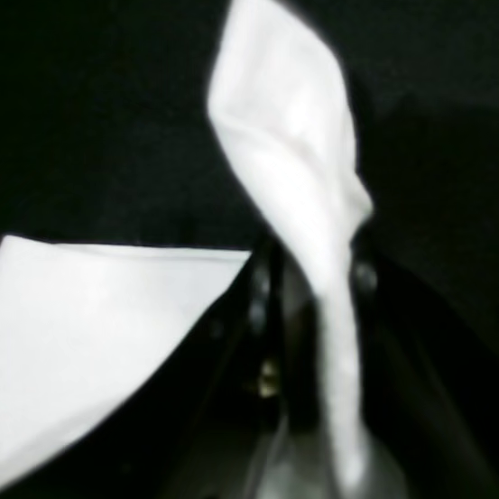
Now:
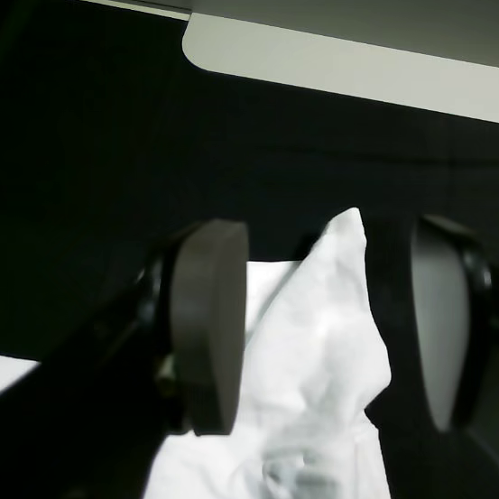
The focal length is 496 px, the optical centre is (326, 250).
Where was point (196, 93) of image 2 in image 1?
out of view
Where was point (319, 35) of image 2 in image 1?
out of view
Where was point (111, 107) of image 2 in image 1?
out of view
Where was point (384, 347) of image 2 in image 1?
out of view
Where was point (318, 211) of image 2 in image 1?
out of view
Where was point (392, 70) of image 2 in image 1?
out of view
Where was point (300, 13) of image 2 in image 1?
out of view
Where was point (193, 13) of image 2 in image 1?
out of view
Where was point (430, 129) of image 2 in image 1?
out of view
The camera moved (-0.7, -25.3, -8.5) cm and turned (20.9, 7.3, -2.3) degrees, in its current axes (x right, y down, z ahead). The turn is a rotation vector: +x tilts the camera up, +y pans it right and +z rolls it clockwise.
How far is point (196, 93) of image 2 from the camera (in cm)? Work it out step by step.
In image 1: out of view, so can't triangulate
Estimated depth: about 36.9 cm
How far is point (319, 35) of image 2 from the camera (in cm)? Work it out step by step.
In image 1: out of view, so can't triangulate
Estimated depth: about 40.8 cm
